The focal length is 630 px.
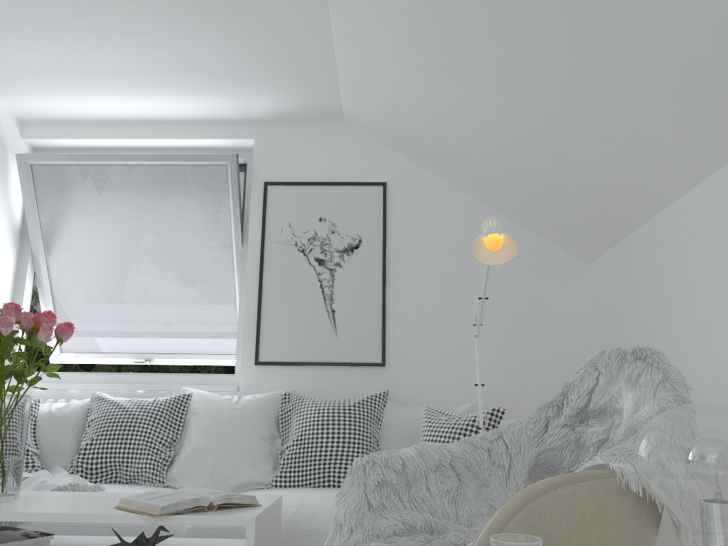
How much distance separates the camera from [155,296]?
3.93 m

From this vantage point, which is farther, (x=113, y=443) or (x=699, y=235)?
(x=113, y=443)

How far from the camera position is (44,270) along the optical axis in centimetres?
389

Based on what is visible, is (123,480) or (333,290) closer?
(123,480)

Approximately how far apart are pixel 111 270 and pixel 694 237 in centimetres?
319

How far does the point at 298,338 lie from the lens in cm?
351

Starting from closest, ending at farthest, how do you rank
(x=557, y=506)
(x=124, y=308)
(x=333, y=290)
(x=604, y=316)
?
(x=557, y=506)
(x=604, y=316)
(x=333, y=290)
(x=124, y=308)

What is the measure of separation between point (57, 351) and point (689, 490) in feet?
13.4

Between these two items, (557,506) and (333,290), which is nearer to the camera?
(557,506)

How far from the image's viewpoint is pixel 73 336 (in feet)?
13.2

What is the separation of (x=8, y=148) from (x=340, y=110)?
197 cm

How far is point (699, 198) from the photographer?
231 centimetres

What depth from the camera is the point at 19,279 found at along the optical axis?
12.4 feet

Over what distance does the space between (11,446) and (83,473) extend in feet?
3.41

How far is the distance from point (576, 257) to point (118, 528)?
2660 millimetres

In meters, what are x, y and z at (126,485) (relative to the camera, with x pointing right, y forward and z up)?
(-1.03, 2.74, -0.92)

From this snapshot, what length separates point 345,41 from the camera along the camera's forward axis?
114 inches

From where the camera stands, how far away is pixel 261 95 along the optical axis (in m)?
3.48

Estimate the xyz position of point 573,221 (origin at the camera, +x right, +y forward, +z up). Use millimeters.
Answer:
(1060, 3192, 261)

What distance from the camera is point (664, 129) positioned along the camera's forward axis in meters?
2.16

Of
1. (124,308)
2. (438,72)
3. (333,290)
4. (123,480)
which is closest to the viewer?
(438,72)

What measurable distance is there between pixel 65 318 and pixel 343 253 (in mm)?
1866

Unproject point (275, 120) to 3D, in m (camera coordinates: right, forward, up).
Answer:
(-0.53, 3.77, 0.91)
